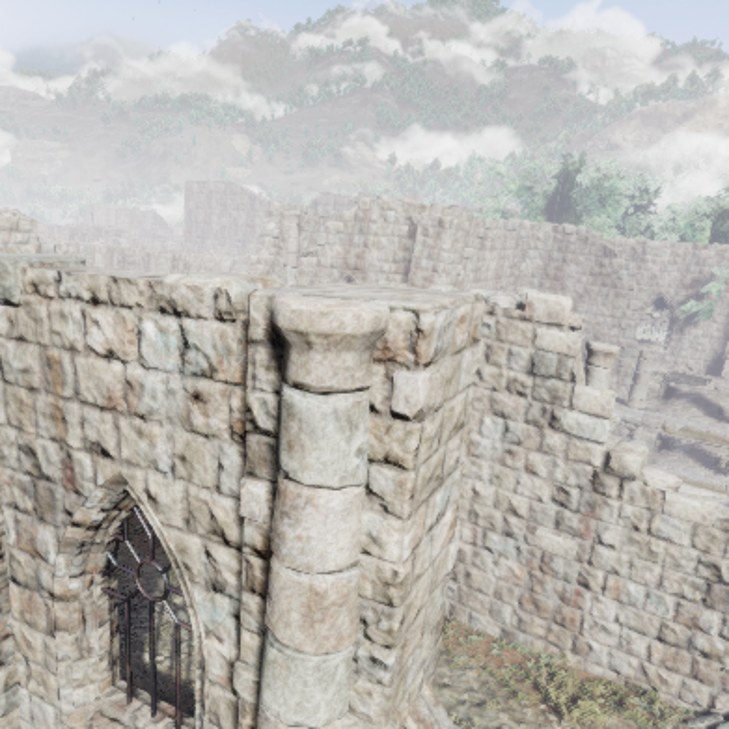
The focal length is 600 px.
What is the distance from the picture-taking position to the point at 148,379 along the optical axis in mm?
4895

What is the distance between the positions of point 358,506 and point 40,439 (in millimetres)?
3691

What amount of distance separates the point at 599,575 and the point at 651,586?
732mm

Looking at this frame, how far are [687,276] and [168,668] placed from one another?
3440 cm

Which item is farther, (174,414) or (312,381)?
(174,414)

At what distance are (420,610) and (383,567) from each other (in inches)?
32.5

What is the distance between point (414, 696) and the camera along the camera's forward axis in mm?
4832

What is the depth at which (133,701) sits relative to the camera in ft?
20.8

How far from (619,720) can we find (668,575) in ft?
7.66

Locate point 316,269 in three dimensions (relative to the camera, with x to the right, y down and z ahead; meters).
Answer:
(-1.98, -3.62, 23.19)

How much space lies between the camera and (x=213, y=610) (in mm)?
5020

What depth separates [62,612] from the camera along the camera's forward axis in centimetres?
602

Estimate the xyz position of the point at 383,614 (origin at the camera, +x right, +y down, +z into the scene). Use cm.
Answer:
(11, 170, 400)

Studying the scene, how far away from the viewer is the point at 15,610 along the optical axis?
6336mm

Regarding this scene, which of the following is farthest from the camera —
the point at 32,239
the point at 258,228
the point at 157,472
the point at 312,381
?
the point at 258,228

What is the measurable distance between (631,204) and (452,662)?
40892 mm

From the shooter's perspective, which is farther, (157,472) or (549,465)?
(549,465)

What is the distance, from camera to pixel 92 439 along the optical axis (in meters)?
5.34

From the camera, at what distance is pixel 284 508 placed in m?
3.92

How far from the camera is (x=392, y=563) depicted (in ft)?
12.8

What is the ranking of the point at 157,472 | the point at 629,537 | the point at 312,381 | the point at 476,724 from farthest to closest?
the point at 629,537 > the point at 476,724 > the point at 157,472 > the point at 312,381

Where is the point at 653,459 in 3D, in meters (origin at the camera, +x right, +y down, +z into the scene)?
(8.83, 3.02, 19.60)

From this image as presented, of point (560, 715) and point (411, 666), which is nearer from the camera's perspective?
point (411, 666)
